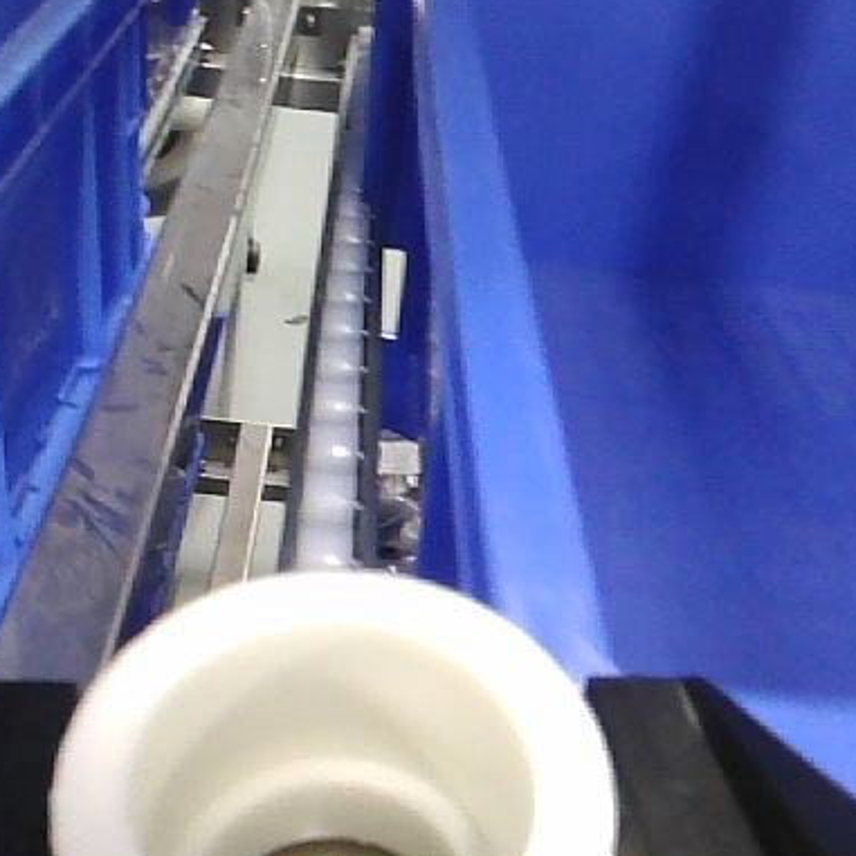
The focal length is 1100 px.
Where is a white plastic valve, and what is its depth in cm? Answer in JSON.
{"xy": [376, 711], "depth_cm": 10.1}
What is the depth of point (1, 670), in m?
0.29
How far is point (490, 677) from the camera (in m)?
0.09
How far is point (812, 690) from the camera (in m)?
0.38
